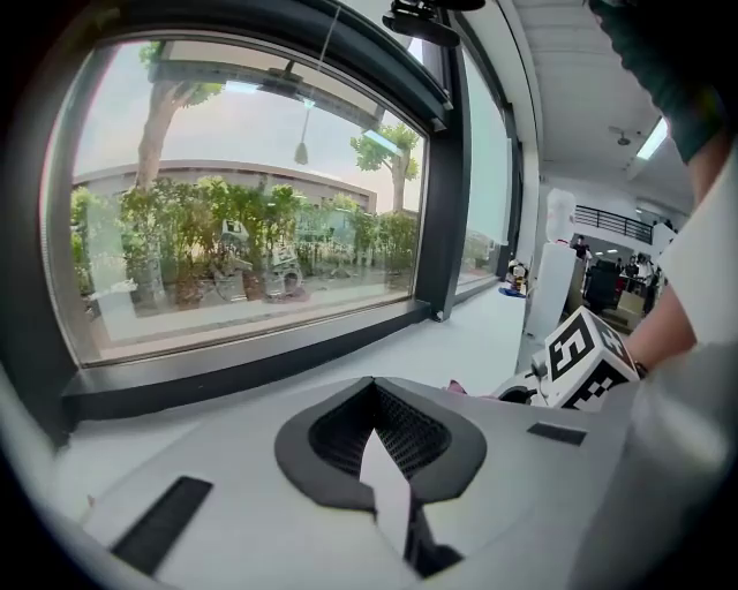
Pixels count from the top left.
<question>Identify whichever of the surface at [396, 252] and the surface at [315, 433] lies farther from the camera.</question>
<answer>surface at [396, 252]</answer>
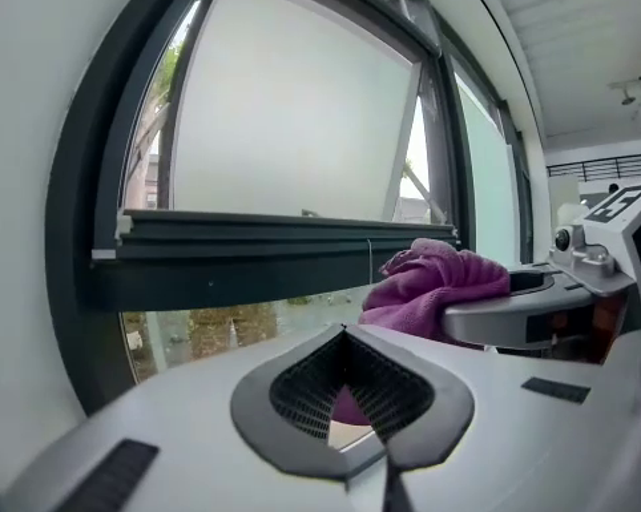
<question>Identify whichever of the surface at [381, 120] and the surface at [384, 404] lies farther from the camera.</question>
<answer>surface at [381, 120]</answer>
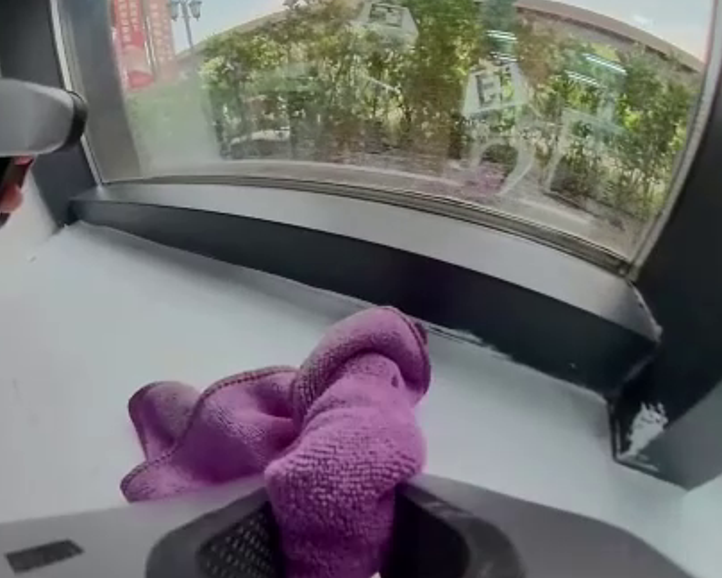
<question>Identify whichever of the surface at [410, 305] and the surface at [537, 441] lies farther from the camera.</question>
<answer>surface at [410, 305]</answer>
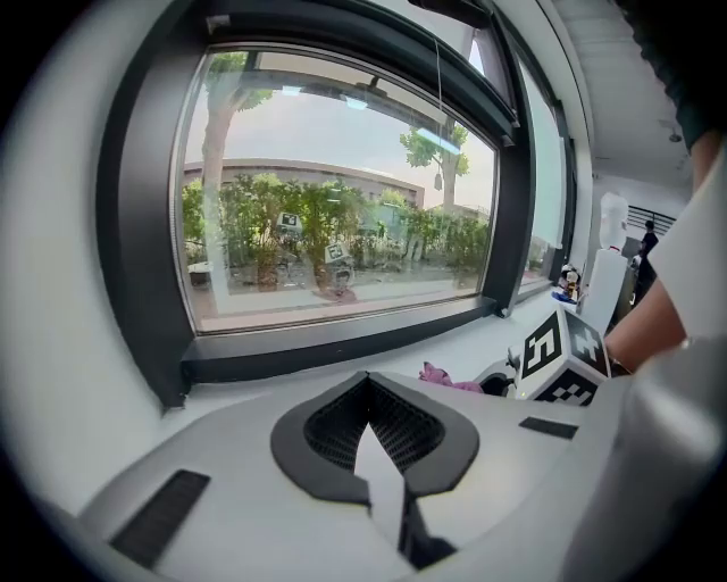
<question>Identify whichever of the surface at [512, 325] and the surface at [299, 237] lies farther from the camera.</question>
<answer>surface at [512, 325]</answer>
